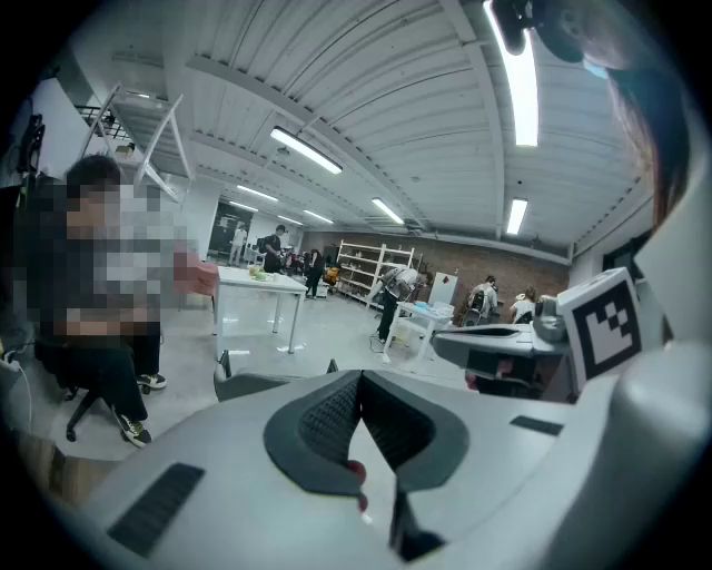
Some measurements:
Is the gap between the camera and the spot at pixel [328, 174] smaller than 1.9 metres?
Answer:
no
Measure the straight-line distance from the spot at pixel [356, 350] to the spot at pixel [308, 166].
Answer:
Best guess: 3.58 metres.
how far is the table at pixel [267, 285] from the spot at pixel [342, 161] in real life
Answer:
2.57 metres or so.
